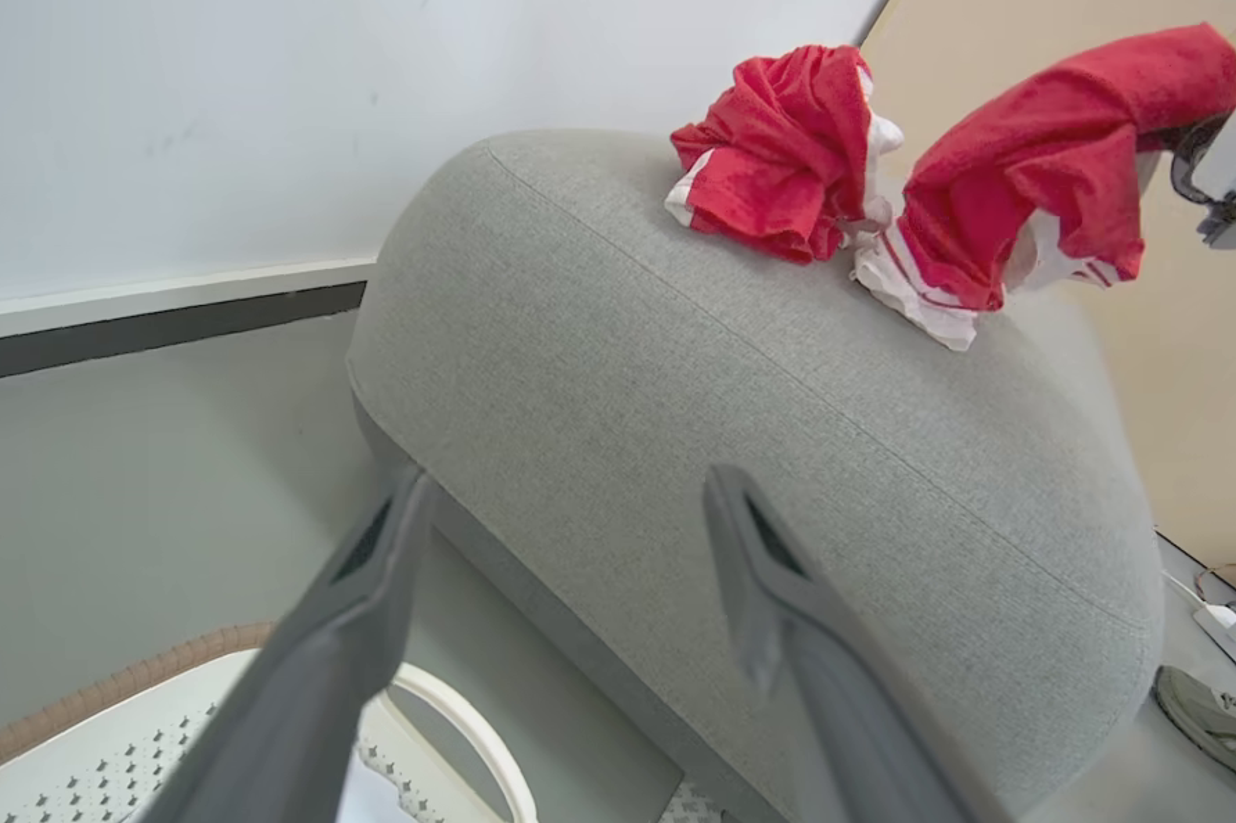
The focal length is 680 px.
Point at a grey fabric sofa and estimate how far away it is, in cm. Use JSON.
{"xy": [773, 431], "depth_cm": 37.7}
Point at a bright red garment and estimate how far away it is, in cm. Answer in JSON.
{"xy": [1049, 171], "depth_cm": 34.7}
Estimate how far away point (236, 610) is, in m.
0.487
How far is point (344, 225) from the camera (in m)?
0.734
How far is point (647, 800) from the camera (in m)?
0.517
